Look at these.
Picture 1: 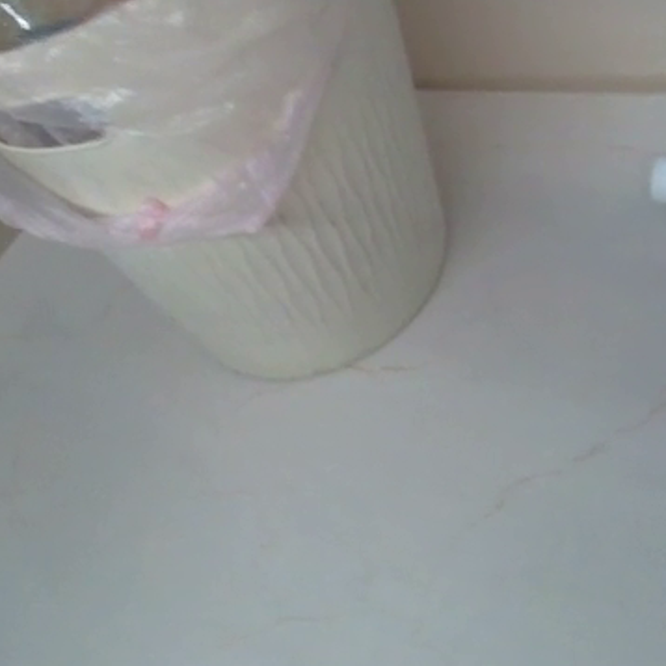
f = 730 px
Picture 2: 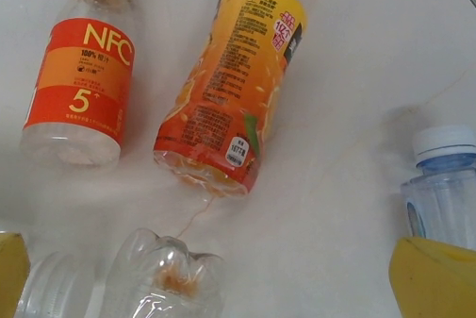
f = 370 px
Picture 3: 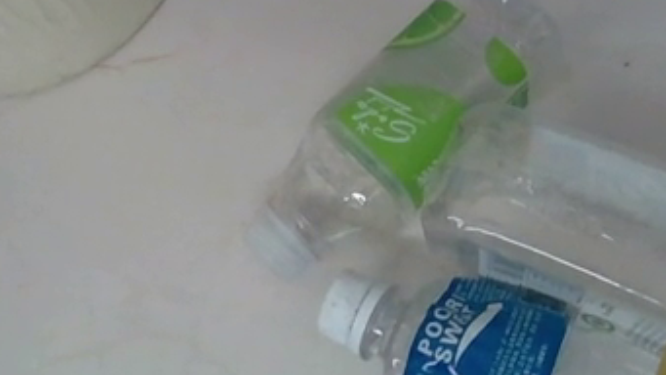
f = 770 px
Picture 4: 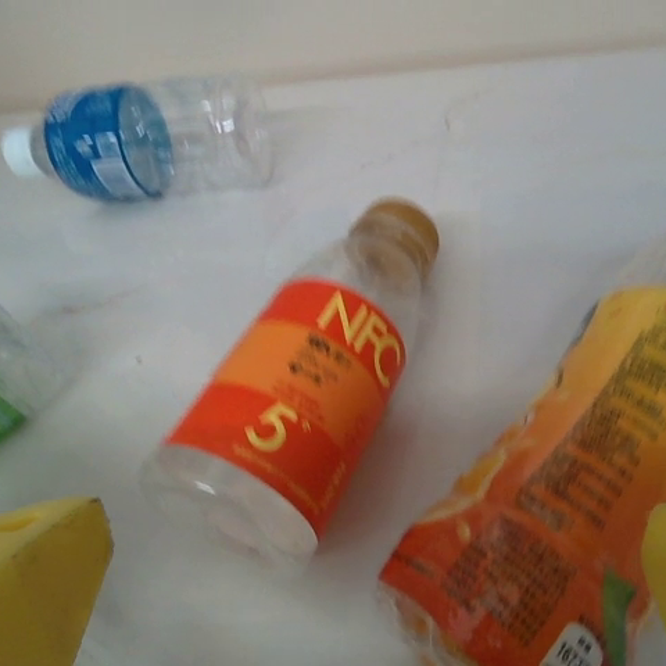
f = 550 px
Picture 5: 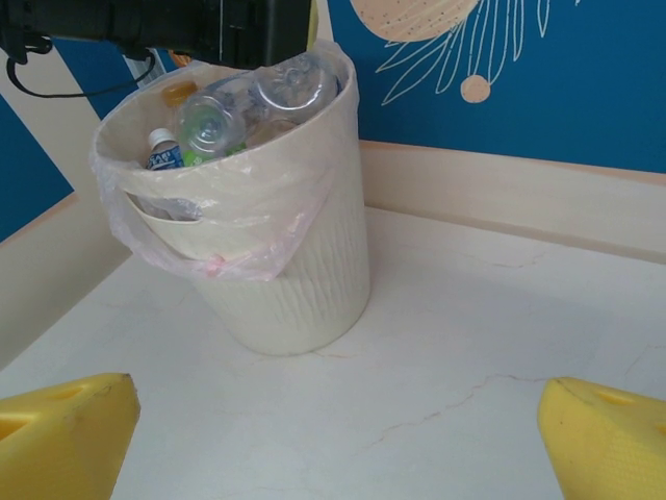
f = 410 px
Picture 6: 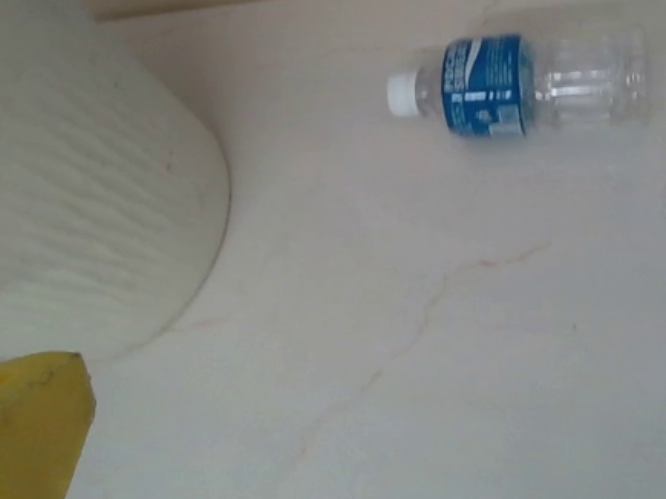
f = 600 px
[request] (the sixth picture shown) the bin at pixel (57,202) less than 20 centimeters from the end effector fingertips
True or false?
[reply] False
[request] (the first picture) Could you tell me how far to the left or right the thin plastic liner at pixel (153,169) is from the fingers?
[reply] Left: 8.1 centimeters
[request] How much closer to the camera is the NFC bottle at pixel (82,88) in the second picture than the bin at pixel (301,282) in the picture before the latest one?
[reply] 20.8 centimeters
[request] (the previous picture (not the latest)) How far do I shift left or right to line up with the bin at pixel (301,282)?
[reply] Left: 3.4 centimeters
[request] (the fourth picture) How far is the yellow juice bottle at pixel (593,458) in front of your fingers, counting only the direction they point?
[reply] 4.1 centimeters
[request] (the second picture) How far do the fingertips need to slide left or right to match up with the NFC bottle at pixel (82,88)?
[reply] Left: 7.2 centimeters
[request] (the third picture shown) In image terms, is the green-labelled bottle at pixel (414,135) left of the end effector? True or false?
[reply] False
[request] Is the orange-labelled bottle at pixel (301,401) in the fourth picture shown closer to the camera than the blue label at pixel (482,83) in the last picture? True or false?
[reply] True
